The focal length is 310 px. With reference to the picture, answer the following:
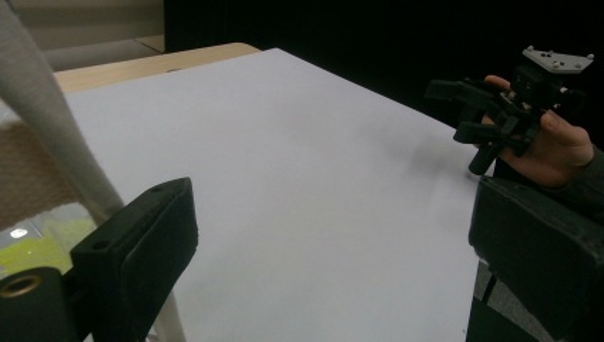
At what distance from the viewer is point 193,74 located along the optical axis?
0.499m

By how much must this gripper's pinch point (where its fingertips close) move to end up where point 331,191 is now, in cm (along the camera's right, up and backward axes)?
(2.3, -1.6, -24.1)

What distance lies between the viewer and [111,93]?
15.84 inches

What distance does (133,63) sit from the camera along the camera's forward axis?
52.5cm

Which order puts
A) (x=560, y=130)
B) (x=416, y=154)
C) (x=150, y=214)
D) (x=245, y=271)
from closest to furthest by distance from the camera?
(x=150, y=214)
(x=245, y=271)
(x=560, y=130)
(x=416, y=154)

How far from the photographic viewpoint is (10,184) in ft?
0.216

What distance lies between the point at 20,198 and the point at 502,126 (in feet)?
1.325

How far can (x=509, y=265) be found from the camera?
0.254 feet

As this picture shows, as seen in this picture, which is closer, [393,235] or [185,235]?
[185,235]

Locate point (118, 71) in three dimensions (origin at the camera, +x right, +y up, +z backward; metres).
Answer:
(-0.295, 0.159, -0.492)

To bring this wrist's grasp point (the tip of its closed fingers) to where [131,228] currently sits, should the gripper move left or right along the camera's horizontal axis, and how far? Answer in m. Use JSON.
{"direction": "left", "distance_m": 0.045}

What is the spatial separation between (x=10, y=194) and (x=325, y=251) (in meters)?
0.244

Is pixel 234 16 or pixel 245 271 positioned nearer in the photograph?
pixel 245 271

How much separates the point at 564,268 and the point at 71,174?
104 mm

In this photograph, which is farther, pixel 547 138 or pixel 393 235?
pixel 547 138

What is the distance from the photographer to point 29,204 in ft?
0.231

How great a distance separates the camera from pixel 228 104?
0.452 meters

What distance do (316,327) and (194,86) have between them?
386mm

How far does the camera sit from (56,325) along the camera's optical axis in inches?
1.86

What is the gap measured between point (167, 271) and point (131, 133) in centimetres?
32.8

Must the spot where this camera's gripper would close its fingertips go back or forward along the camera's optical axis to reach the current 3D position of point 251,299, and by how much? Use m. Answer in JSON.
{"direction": "forward", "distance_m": 0.120}

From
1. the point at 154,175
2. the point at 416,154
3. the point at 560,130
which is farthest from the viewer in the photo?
the point at 416,154

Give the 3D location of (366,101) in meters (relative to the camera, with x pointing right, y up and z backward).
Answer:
(0.119, 0.129, -0.575)

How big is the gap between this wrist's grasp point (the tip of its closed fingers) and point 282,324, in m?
0.155

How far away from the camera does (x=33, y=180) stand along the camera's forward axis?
0.221ft

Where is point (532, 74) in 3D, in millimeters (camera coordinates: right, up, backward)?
(256, 107, -342)

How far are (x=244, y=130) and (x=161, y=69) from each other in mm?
243
